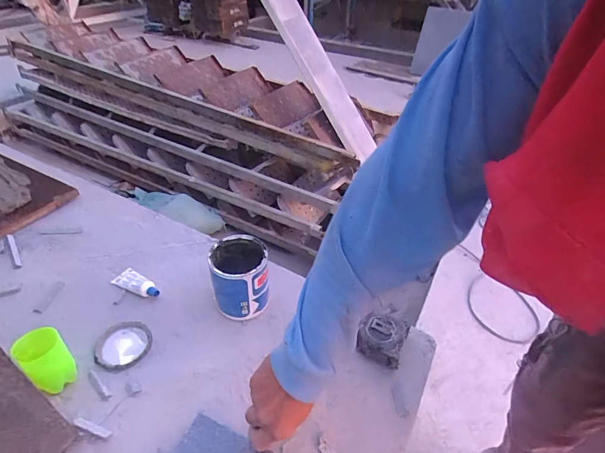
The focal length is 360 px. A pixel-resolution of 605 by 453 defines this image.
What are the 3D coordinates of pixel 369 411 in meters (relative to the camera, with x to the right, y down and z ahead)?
(0.101, 0.280, 0.544)

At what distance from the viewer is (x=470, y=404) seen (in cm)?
112.9

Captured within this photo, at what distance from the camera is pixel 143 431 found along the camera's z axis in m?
0.51

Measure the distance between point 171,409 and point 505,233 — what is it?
1.701 feet

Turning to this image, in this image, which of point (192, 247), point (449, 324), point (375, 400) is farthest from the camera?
point (449, 324)

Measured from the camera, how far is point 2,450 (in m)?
0.40

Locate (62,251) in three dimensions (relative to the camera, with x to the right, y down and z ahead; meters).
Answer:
(-0.528, 0.054, 0.792)

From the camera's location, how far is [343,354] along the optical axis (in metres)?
0.42

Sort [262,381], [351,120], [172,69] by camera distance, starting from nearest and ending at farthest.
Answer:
1. [262,381]
2. [351,120]
3. [172,69]

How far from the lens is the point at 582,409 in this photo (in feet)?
1.89

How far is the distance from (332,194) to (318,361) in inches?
62.39

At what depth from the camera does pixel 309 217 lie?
1790mm

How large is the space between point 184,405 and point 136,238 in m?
0.44

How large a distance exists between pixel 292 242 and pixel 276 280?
114.4 cm

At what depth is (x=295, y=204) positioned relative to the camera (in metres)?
1.75

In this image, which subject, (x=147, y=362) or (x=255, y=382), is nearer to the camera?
(x=255, y=382)

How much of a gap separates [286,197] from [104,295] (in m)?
1.09

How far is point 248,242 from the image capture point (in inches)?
26.40

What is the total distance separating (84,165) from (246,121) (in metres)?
1.53

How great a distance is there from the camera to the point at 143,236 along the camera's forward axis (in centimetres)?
84.9

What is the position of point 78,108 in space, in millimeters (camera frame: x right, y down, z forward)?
(-1507, -795, 2424)

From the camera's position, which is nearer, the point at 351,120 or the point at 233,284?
the point at 233,284

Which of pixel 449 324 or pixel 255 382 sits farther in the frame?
pixel 449 324
